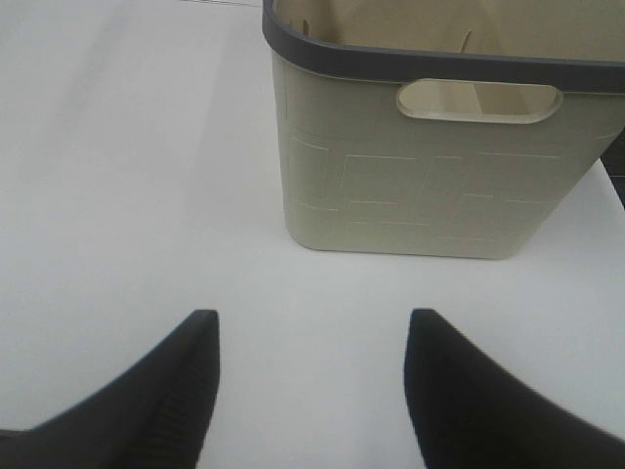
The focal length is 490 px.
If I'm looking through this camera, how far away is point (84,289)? Around 400 millimeters
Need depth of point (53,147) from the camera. Around 496 millimeters
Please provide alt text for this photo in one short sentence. A beige plastic bin with a dark rim stands on a white surface in front of two dark gripper fingers.
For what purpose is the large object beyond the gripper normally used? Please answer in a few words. Storing and carrying items
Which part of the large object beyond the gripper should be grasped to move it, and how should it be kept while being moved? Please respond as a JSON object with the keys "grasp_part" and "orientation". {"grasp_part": "handle opening or rim", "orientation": "upright"}
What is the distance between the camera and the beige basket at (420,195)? Around 355 millimeters
